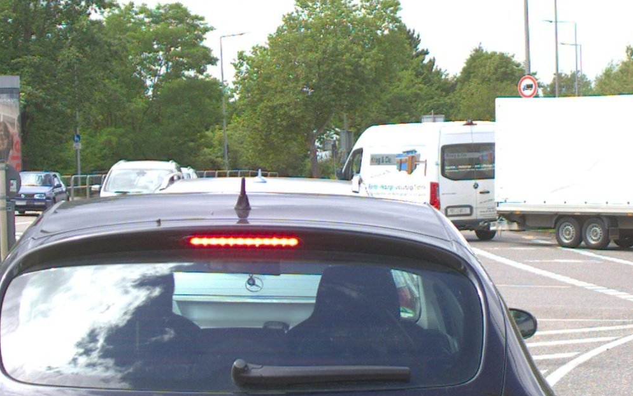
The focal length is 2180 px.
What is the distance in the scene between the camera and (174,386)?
5.34 m

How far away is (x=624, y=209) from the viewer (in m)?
42.7

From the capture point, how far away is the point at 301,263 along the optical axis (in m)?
5.23

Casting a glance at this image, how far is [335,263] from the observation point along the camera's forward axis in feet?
16.9

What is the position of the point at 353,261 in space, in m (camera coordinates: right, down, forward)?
(0.09, 0.14, 5.03)

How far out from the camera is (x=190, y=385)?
5.30 metres

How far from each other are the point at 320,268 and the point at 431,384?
1.19ft

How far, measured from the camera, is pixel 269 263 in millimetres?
5219

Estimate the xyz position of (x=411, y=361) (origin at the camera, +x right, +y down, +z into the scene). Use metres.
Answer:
(0.24, 0.40, 5.42)

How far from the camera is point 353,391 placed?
505cm

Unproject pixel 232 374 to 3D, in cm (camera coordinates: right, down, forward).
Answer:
(-21, 43, 537)

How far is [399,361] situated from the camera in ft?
17.9

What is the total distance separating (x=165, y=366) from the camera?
18.5 ft
